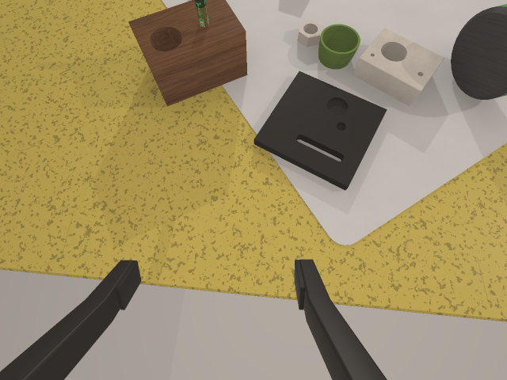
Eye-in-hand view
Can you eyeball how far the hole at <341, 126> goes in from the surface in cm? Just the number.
0.4
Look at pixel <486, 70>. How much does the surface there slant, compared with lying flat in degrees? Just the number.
90
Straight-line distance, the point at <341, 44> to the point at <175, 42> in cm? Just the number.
19.3
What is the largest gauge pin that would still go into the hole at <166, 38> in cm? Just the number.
3.1
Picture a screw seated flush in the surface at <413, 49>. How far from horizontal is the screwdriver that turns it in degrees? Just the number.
90
